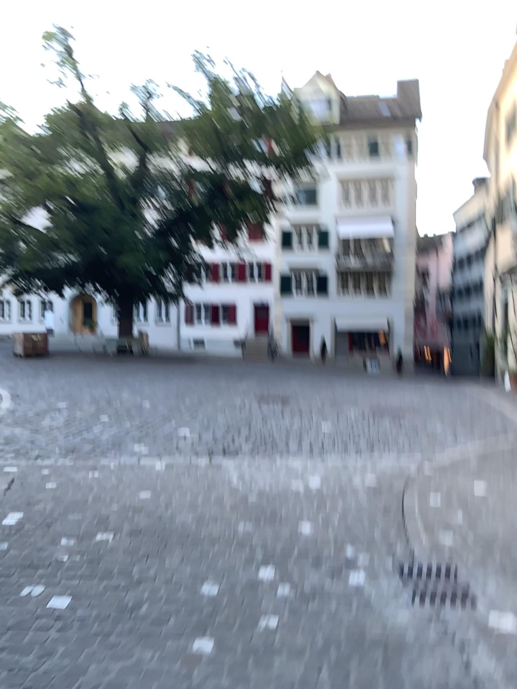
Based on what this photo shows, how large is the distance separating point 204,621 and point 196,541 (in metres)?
0.96

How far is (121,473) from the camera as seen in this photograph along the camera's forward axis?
16.3 feet

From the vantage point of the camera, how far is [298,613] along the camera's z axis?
108 inches

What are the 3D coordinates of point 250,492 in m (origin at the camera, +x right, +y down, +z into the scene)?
(-0.06, 1.23, 4.55)

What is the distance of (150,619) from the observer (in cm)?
265

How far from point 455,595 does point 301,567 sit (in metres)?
0.82

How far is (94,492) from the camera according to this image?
14.6 ft

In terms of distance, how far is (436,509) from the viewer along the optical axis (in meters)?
4.15

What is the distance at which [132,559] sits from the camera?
10.8 ft

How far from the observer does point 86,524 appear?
3.80 m

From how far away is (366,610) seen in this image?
278cm

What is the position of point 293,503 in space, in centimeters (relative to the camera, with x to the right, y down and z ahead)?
(27, 125, 431)

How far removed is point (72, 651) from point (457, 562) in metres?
2.15

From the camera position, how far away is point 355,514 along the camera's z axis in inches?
161

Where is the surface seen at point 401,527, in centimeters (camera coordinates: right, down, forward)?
(96, 128, 386)
